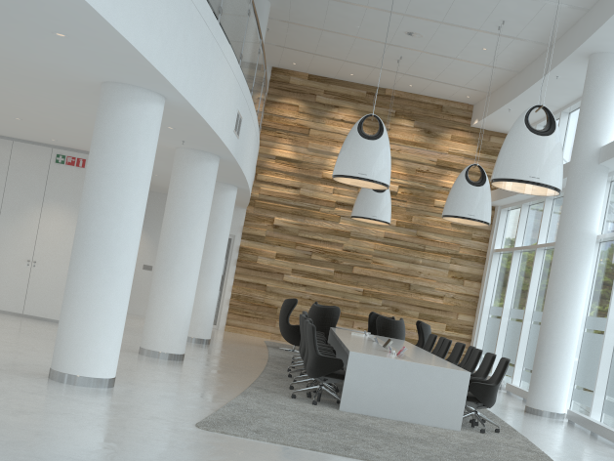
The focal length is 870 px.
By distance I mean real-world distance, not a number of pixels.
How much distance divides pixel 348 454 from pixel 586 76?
9610 mm

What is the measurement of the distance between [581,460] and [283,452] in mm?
4274

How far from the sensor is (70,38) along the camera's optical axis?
7.58 metres

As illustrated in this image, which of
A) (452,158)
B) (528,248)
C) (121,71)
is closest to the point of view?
(121,71)

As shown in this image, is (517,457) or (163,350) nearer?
(517,457)

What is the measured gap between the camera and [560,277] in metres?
14.2

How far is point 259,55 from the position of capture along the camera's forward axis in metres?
14.2

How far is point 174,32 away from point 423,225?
1398 centimetres

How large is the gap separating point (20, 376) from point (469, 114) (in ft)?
50.7

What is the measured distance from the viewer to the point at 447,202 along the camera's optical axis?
1539cm

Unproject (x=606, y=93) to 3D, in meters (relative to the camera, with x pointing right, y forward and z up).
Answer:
(4.98, 14.34, 2.27)

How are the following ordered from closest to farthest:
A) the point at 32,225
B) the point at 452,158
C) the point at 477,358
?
the point at 477,358 < the point at 32,225 < the point at 452,158

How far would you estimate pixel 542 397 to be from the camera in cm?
1403

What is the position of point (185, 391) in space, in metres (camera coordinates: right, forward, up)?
(-1.37, 9.79, -1.82)

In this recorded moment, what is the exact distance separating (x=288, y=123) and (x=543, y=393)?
10.6 meters

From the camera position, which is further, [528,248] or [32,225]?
[528,248]

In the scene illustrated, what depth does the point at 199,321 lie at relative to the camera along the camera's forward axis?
1652 cm

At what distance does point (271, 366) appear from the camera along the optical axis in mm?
14302

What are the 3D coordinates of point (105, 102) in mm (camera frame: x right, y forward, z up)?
(-2040, 9099, 1295)

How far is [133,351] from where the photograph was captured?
1312 cm

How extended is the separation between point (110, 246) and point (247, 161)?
20.5 ft

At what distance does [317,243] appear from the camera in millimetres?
21762

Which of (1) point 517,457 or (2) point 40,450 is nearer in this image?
(2) point 40,450
